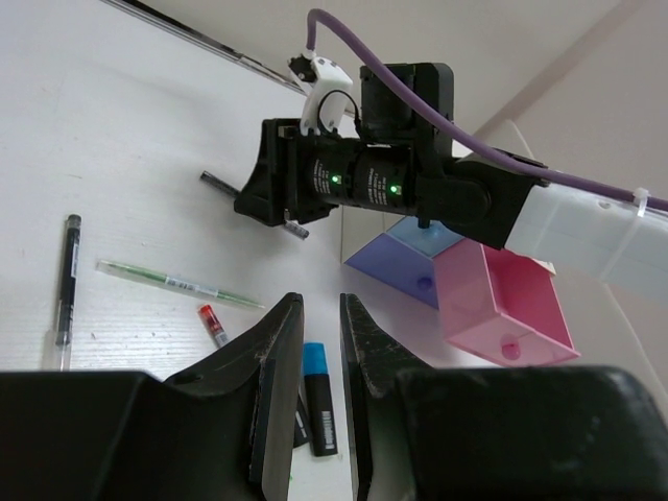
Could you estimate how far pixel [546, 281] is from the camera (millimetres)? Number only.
519
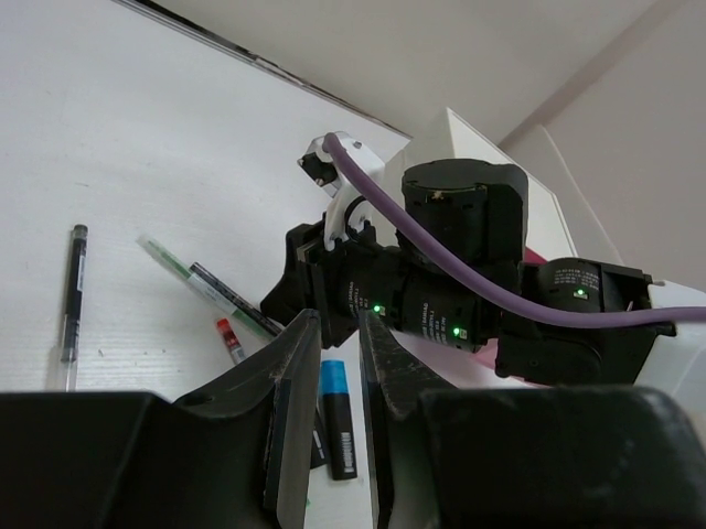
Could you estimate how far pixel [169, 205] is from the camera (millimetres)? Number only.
397
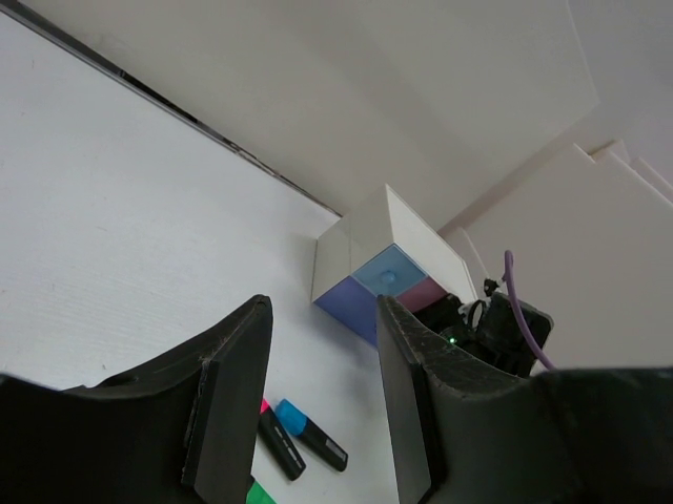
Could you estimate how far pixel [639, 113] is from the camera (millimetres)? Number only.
916
